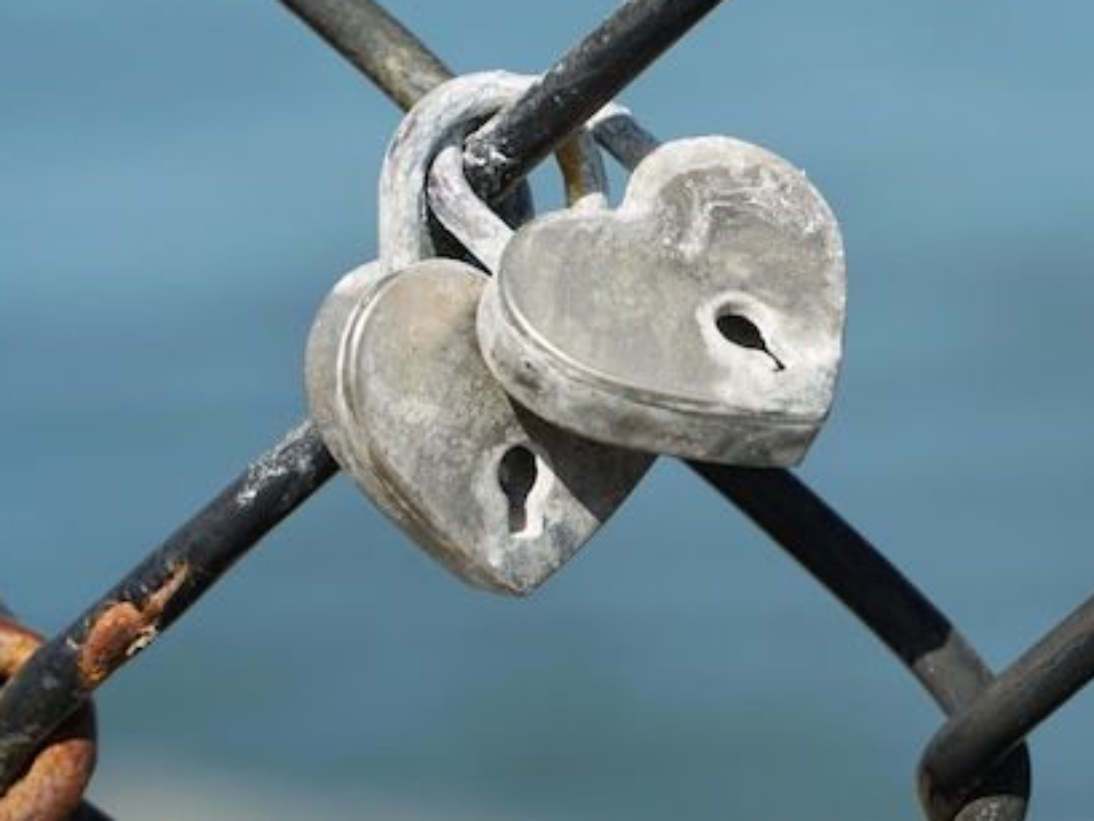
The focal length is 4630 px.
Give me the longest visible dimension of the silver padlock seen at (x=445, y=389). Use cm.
Approximately 3.6 cm

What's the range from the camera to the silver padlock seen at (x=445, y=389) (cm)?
Approximately 35.1 cm

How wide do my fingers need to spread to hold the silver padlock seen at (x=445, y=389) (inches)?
Approximately 1.0 in

